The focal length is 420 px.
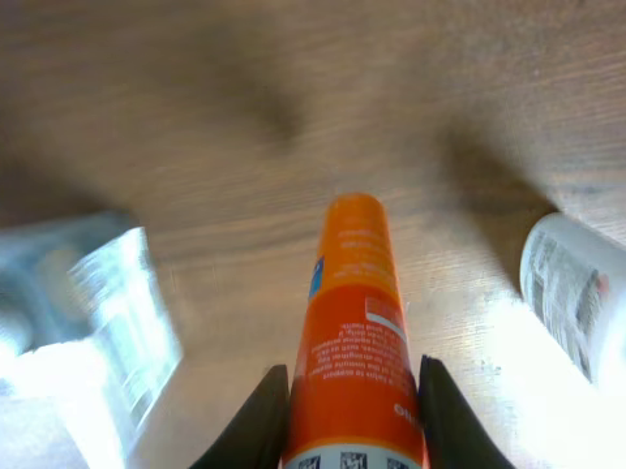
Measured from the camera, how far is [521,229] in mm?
233

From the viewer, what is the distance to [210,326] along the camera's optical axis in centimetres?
27.1

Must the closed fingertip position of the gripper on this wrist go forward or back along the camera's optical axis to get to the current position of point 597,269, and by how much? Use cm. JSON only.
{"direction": "forward", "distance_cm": 7.6}

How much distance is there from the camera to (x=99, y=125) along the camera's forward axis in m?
0.239

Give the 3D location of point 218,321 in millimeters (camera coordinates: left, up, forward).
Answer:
(59, -55, 270)

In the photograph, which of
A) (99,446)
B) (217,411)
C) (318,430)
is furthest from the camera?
(217,411)

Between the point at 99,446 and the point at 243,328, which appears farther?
the point at 243,328

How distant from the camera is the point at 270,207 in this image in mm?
244

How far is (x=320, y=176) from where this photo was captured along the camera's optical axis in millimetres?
235

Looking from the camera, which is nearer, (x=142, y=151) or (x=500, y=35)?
(x=500, y=35)

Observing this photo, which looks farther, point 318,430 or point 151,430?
point 151,430

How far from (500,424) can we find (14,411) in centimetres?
33.8

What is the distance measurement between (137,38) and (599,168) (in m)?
0.254

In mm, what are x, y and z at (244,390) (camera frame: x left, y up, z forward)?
(45, -104, 285)

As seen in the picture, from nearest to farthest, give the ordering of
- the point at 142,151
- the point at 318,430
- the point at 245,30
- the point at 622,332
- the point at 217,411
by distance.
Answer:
the point at 318,430
the point at 622,332
the point at 245,30
the point at 142,151
the point at 217,411

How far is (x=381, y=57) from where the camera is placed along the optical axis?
0.213 meters

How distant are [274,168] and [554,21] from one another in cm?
16.0

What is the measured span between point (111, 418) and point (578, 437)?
28.5 centimetres

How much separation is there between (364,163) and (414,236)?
0.051m

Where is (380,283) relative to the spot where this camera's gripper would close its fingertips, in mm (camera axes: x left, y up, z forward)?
(-12, 22, 10)

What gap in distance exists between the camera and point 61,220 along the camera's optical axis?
0.259 meters

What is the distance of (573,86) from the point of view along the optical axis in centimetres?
20.8

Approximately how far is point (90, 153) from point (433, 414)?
9.46 inches

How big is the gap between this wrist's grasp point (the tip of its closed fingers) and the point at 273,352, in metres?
0.185

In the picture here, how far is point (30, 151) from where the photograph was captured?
248 millimetres

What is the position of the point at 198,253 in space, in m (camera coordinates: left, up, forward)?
(0.068, -0.011, 0.257)

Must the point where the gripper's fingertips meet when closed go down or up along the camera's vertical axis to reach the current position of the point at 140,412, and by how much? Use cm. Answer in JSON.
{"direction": "down", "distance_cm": 6.0}
